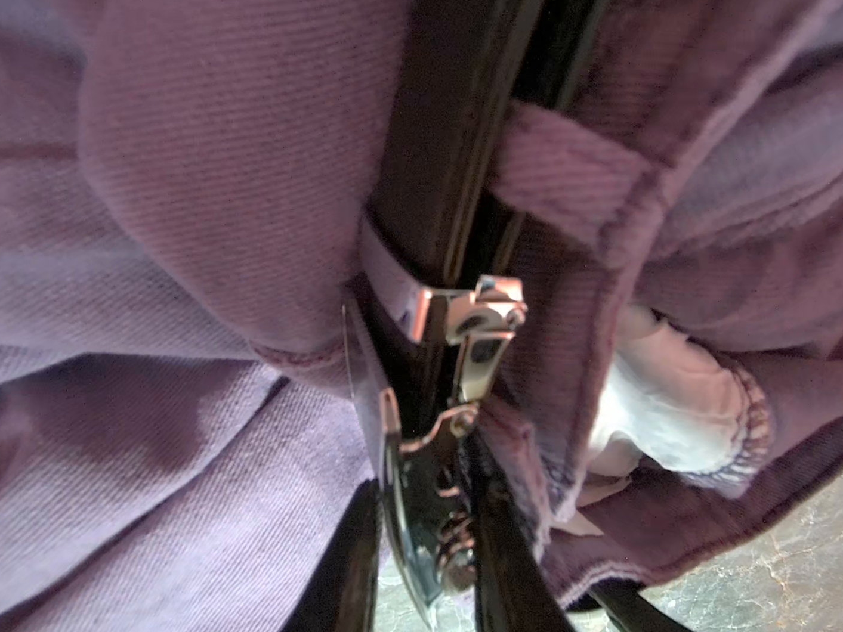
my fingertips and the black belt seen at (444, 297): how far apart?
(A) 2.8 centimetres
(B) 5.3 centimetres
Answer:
(B) 5.3 centimetres
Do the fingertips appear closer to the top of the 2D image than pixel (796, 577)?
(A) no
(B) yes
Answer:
(B) yes
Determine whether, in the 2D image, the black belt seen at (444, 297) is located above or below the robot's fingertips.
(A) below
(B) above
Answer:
(B) above
